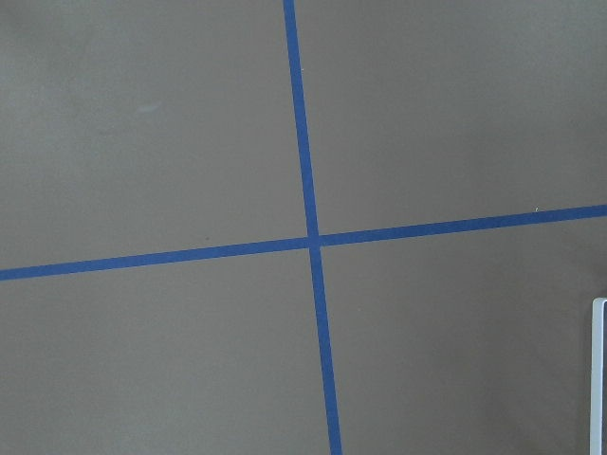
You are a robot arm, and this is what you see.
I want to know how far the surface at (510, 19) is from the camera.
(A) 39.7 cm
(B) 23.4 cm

A

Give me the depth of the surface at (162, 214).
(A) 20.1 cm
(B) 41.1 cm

B

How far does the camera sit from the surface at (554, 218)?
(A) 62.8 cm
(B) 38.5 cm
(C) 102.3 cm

B

